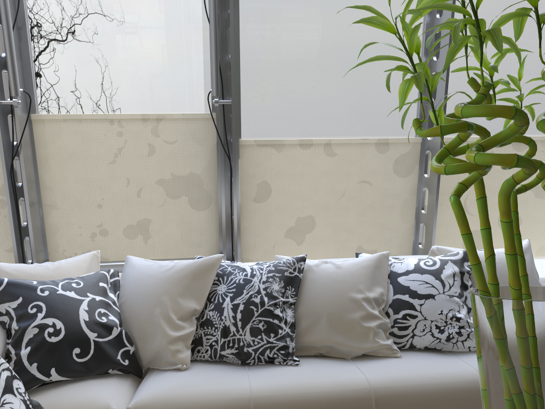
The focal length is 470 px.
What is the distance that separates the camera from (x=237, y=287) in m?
2.16

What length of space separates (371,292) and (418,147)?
187 cm

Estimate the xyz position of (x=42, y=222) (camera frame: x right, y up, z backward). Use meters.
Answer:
(-1.73, -0.13, -3.56)

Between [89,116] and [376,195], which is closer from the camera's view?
[89,116]

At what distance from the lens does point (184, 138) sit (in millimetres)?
3496

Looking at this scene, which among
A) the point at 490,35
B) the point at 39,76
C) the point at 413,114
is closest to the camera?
the point at 490,35

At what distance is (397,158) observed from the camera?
12.2 ft

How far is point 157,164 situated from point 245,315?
1799mm

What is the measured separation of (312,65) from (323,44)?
0.18 metres

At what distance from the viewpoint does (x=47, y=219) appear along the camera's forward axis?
3.52 meters

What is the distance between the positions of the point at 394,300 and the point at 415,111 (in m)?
1.98

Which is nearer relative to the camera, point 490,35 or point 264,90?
point 490,35

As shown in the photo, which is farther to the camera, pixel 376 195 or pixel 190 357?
pixel 376 195

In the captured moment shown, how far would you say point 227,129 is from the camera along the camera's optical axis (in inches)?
140

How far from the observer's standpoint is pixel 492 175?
3.86m

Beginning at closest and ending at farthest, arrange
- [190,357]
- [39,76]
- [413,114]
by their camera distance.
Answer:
1. [190,357]
2. [39,76]
3. [413,114]

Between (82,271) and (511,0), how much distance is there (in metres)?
3.59

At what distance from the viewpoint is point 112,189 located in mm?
3524

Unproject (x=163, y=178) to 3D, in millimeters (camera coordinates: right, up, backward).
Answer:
(-822, 194, -3549)

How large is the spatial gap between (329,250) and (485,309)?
9.86 ft

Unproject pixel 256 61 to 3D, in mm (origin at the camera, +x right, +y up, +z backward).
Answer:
(-116, 1058, -3494)

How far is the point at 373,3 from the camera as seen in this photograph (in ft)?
11.5

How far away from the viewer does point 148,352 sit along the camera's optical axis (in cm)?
204
